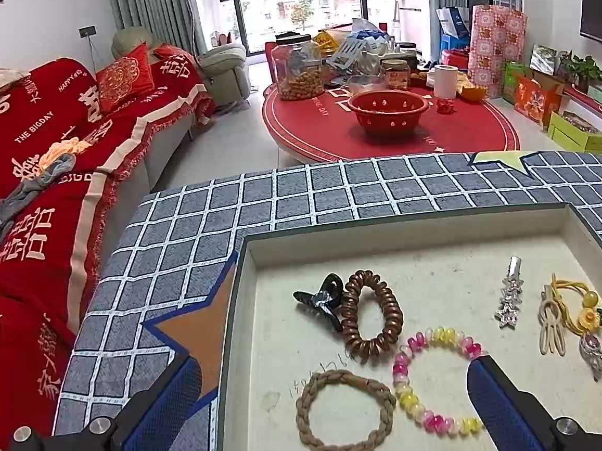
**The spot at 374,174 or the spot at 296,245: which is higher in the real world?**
The spot at 296,245

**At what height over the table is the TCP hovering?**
0.069 metres

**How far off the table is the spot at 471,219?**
0.026 metres

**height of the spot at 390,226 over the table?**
0.028 metres

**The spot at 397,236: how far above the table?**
0.019 metres

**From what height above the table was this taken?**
0.189 metres

